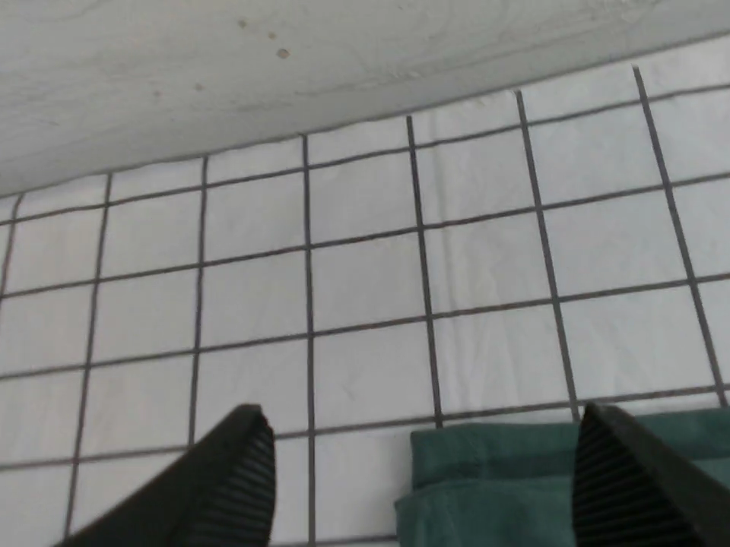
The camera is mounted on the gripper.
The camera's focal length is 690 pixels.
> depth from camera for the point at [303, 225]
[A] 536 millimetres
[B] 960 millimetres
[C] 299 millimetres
C
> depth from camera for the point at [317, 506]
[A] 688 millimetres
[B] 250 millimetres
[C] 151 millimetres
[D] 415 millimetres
B
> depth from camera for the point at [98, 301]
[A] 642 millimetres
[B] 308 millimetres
B
